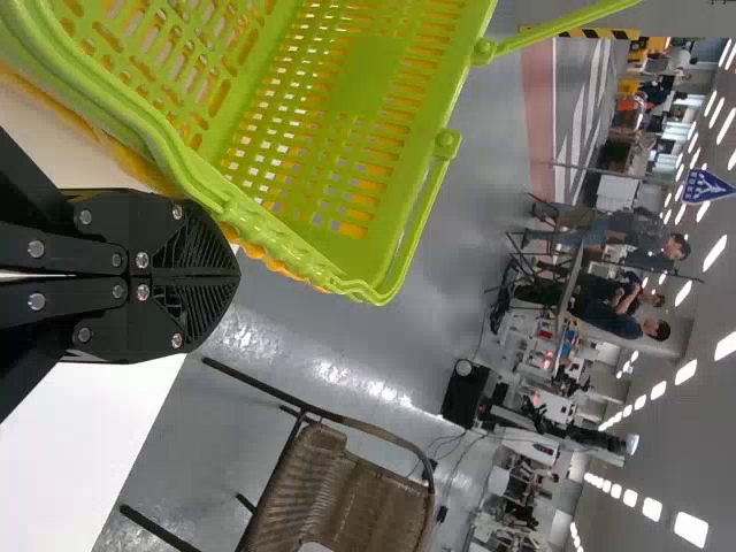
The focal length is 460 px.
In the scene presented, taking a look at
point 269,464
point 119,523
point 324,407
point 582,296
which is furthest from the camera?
point 582,296

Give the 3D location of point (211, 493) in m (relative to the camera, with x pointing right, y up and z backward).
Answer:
(-0.591, -0.808, -1.642)

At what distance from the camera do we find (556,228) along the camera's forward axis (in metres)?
5.223

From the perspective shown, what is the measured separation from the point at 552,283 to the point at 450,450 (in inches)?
87.86

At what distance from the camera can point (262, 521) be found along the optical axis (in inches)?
48.35

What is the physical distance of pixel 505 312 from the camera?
17.744ft

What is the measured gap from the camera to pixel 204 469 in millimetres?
1579

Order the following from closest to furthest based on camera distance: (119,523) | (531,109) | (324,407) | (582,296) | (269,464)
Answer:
1. (119,523)
2. (269,464)
3. (324,407)
4. (531,109)
5. (582,296)

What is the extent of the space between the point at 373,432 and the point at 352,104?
1.147m

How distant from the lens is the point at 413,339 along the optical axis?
3.071 m

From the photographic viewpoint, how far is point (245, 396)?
1674 mm

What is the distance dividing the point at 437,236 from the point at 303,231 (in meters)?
2.709

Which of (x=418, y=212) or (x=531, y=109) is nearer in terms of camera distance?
(x=418, y=212)

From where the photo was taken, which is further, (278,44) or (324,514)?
(324,514)

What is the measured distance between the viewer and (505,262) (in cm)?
499.4

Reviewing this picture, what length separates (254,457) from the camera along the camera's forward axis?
182.1 cm

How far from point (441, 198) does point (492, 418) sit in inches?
91.92

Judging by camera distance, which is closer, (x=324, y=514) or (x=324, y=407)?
(x=324, y=514)

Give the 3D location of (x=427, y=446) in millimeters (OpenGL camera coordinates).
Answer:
(488, -1570, -4083)

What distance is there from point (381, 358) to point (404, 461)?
4.524 ft

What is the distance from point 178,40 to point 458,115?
2.693m

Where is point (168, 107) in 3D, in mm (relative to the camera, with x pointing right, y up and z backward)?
(-153, 125, -338)

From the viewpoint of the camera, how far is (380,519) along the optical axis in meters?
1.540
